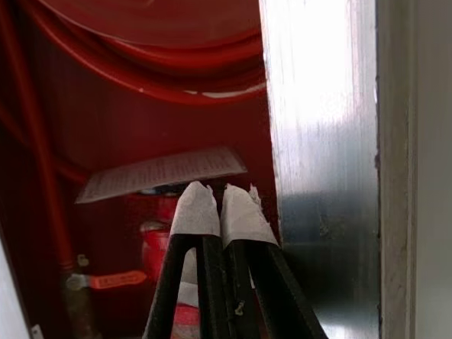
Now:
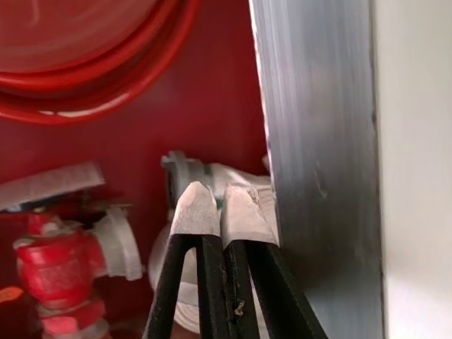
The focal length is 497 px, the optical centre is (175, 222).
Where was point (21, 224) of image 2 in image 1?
[152, 207]
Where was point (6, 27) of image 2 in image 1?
out of view
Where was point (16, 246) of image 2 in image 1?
[143, 230]
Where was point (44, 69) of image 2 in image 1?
[197, 45]
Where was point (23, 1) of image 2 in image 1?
out of view
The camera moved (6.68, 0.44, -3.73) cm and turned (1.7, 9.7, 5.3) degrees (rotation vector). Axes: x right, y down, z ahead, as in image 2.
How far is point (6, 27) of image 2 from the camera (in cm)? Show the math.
Match in image 1: out of view, so can't triangulate
Estimated depth: about 53.8 cm
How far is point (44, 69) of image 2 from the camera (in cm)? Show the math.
Match in image 1: (197, 45)
Lens distortion: small
Without the rotation = (197, 45) rotated by (-1.7, -9.7, -5.3) degrees = (97, 62)
Parallax in x = 97 - 44 = 53 px
Pixels from centre = 97 - 175 = -78 px
Depth = (focal length * move right - pixels from centre * move ahead) / parallax = (497 * 6.68 - (-78) * (-3.73)) / 53 = (3319.96 - 290.94) / 53 = 3029.02 / 53 = 57.2 cm
